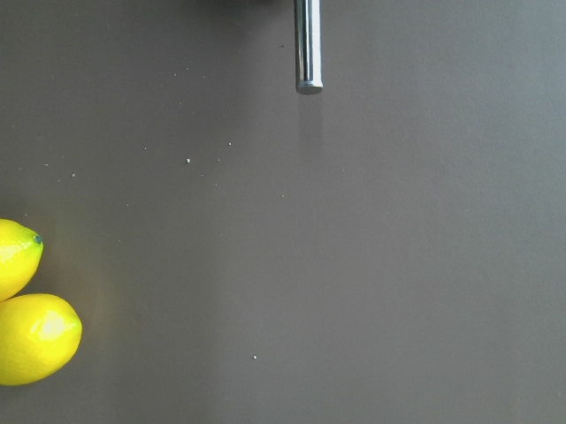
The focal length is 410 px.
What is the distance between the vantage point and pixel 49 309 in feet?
1.008

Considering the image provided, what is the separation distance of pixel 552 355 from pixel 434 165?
0.623 ft

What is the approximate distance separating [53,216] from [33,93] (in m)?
0.105

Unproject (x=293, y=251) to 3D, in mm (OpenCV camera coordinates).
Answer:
(8, 34, 343)

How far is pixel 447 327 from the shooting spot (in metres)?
0.344

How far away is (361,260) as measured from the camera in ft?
1.123

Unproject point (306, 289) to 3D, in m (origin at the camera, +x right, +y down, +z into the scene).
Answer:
(0.019, 0.066, 0.345)

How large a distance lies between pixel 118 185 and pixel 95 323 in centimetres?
12.1

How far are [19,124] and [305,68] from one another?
9.70 inches

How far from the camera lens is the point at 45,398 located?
356 millimetres

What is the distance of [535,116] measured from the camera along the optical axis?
1.087ft

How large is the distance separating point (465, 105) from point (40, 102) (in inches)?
13.83

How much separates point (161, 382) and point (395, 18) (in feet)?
1.189

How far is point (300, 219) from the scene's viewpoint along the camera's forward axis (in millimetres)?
341

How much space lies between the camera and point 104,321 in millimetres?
351

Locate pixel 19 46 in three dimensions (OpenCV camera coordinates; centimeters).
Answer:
(-22.1, -13.7, 33.8)

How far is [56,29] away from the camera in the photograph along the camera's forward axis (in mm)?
337

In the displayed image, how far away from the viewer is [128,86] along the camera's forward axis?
338 millimetres
